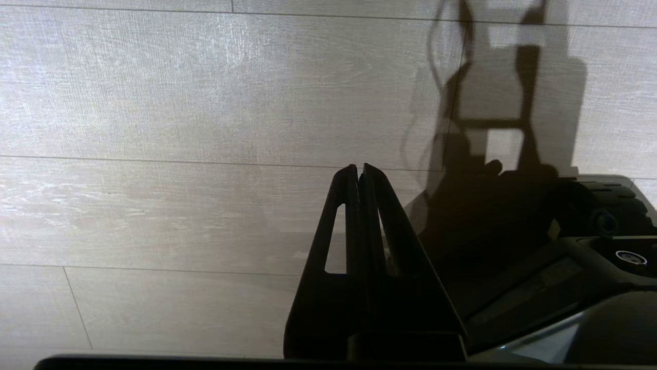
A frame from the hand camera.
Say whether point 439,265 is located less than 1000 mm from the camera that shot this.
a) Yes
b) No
a)

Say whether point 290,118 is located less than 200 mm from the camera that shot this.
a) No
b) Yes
a)

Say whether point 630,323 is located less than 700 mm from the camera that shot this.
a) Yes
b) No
a)

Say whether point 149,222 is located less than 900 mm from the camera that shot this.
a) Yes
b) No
a)

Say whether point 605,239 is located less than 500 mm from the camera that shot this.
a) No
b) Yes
b)

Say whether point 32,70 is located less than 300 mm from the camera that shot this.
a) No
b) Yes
a)

